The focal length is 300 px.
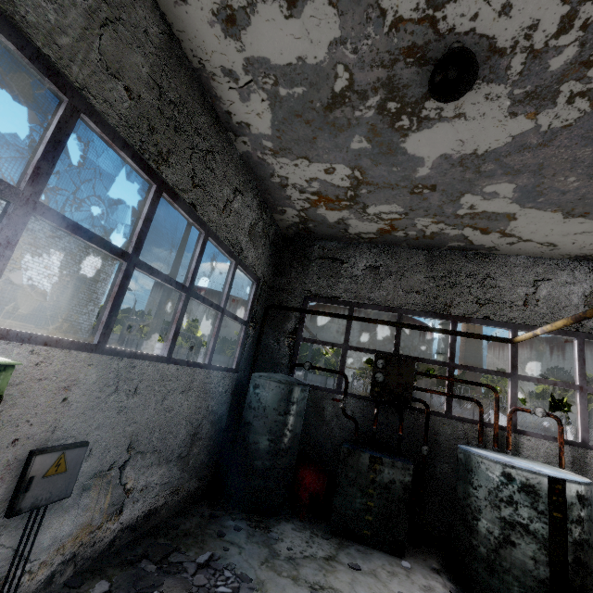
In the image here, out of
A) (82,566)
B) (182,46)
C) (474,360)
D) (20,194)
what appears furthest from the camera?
(474,360)

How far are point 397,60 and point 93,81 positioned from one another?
3563mm

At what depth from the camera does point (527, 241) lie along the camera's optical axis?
695cm

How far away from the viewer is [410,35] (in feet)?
11.5

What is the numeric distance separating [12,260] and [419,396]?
3316cm

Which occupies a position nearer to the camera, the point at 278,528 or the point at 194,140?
the point at 194,140

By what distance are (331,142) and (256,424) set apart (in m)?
5.84

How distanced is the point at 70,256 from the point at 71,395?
96.3 feet

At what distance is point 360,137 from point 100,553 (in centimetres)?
727

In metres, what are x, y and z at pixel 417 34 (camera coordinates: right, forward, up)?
(1.42, 3.49, 3.08)

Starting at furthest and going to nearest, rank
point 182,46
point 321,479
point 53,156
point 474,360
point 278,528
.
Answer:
point 474,360, point 321,479, point 278,528, point 182,46, point 53,156

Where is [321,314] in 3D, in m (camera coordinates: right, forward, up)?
(0.63, 7.64, -0.47)

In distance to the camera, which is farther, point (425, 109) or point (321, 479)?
point (321, 479)

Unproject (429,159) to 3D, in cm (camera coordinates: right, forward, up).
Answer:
(235, 523, 241)

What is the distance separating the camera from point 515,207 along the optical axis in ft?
19.5

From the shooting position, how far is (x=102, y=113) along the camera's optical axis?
10.6 feet

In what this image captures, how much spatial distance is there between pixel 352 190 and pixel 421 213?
170 centimetres

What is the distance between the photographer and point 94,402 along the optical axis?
141 inches

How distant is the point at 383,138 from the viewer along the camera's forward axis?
499 cm

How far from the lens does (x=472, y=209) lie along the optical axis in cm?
628

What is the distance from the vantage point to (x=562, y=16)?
3.07 m

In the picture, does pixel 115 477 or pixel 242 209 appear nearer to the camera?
pixel 115 477

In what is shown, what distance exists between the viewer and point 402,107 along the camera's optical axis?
440cm
